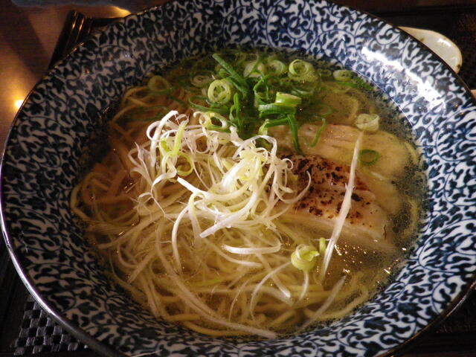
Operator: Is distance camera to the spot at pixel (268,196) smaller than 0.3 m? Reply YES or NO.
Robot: YES.
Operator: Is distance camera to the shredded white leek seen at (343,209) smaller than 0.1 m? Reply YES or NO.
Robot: NO.
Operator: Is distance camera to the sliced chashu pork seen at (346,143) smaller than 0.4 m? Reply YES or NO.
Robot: YES.
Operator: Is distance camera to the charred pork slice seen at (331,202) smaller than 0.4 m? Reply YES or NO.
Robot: YES.
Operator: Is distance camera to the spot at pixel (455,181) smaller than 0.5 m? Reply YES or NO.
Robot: YES.
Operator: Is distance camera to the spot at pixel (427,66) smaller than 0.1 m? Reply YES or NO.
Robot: NO.
